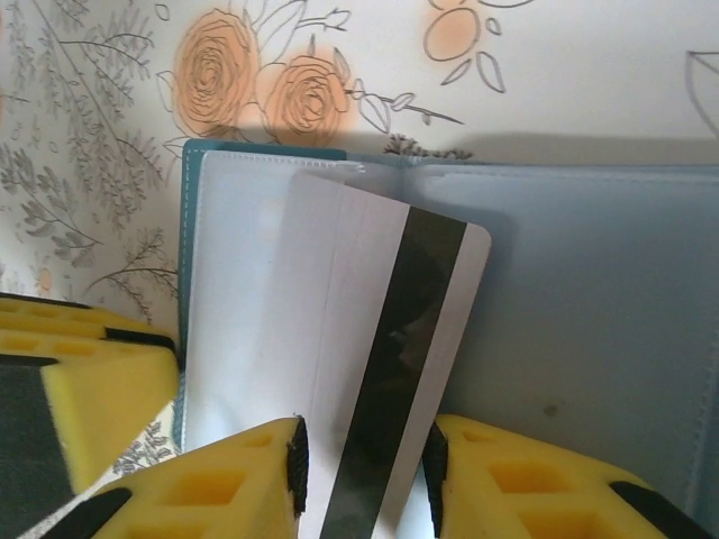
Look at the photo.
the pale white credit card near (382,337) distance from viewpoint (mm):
90
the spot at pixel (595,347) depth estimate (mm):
78
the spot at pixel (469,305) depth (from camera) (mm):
81
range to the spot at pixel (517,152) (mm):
91
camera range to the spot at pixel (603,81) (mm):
82
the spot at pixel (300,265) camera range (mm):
103
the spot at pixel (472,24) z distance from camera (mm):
95
